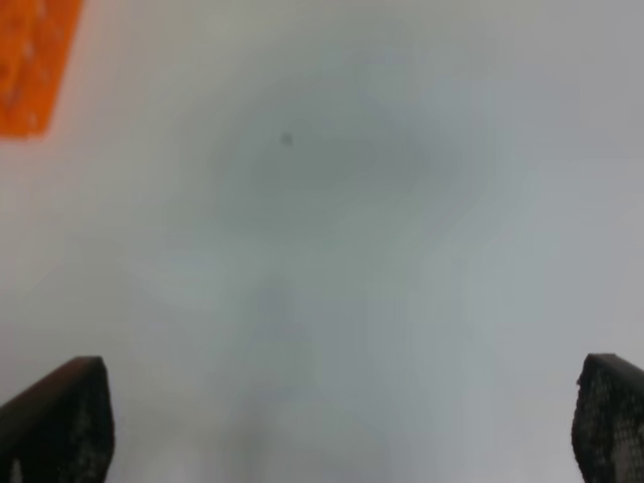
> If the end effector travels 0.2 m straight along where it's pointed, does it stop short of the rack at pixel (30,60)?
yes
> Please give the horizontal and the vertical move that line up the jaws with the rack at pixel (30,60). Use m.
left: 0.185 m, up: 0.034 m
